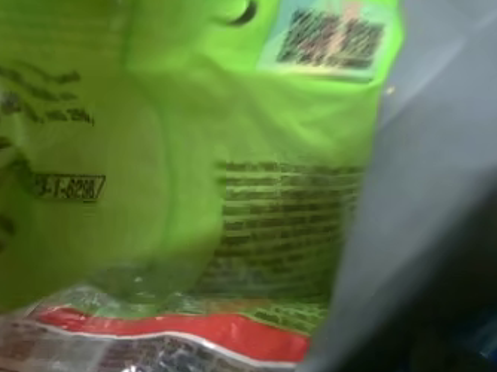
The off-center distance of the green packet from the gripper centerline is 1.0 inches to the left.
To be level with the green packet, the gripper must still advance 1.3 inches.
